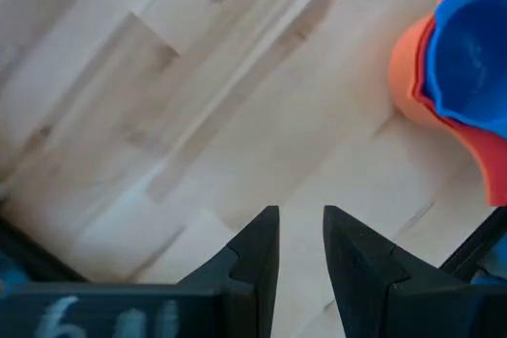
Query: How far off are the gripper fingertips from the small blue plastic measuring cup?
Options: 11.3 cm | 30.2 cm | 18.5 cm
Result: 18.5 cm
